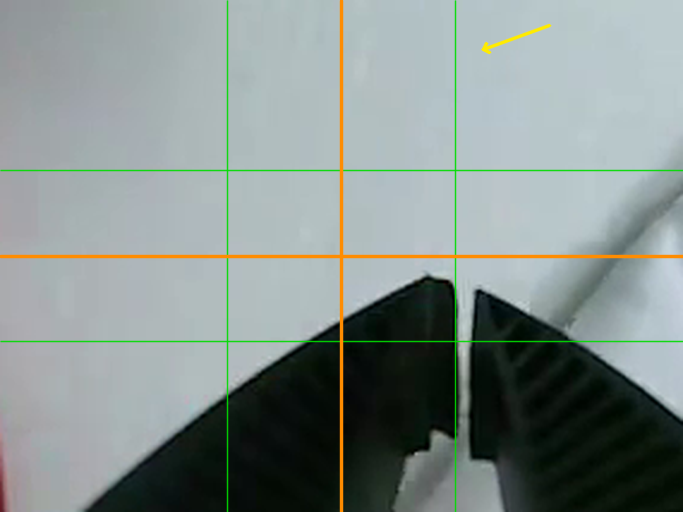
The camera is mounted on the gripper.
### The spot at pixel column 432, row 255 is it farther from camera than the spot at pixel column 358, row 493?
Yes

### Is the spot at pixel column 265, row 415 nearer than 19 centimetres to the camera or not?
Yes

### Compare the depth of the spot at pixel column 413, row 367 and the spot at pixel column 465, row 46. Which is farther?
The spot at pixel column 465, row 46

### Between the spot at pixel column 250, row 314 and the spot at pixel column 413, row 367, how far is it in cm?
11.1 centimetres

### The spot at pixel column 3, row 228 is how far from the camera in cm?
22.5 centimetres

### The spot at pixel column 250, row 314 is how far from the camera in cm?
23.0 centimetres

